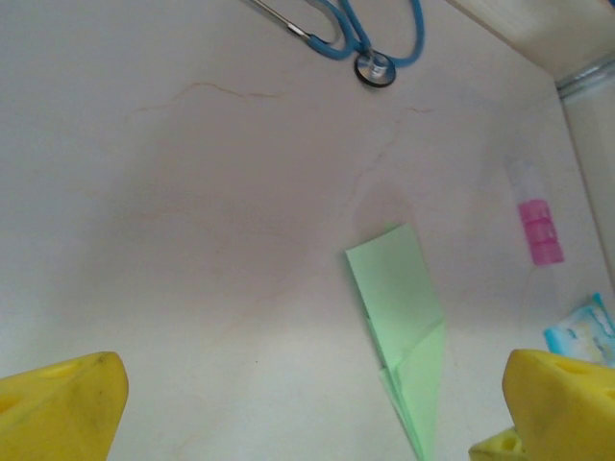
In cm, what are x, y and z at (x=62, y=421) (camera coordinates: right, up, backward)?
(-4.7, -3.7, -7.2)

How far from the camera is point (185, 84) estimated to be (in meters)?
0.275

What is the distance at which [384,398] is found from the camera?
29.9cm

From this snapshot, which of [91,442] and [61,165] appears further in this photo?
[61,165]

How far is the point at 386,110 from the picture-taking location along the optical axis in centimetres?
40.2

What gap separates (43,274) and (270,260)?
0.449 feet

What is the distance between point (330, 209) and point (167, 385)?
17.9cm

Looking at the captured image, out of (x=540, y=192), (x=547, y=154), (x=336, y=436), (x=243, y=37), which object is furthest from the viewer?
(x=547, y=154)

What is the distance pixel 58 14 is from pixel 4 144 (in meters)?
0.097

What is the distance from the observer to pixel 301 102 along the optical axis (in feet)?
1.099

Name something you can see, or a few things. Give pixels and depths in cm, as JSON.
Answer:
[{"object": "teal-and-white packet", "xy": [581, 331], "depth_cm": 49.0}, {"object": "plane", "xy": [399, 327], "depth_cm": 32.8}]

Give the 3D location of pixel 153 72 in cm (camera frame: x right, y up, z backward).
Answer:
(-10.9, 11.1, -26.3)

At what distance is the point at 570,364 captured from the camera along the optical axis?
81mm

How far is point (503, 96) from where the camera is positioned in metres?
0.581

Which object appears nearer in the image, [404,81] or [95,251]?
[95,251]

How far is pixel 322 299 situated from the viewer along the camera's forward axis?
0.291m

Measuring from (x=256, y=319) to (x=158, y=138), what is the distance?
0.138 meters

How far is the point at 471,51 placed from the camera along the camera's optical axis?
561 mm
